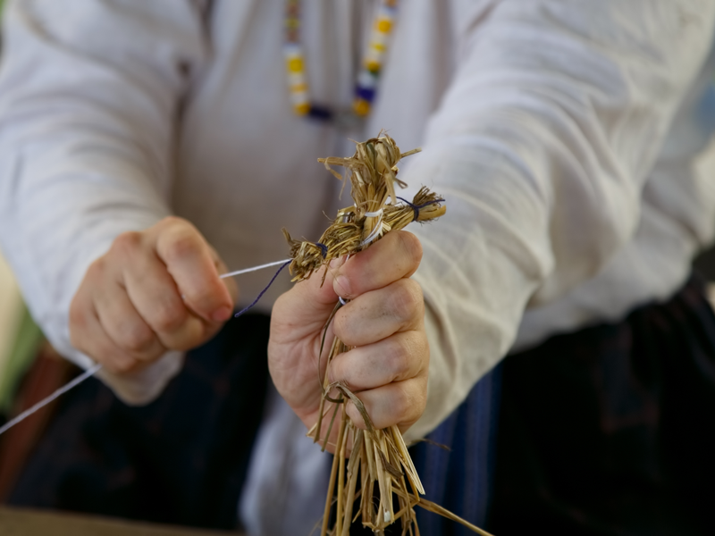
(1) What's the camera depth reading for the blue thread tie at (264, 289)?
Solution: About 372 mm.
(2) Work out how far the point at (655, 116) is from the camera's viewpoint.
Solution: Approximately 544 mm.
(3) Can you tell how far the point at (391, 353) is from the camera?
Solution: 370 mm from the camera.
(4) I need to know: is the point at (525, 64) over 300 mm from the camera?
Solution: yes
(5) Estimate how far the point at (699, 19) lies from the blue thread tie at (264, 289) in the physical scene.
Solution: Roughly 342 mm in a straight line.
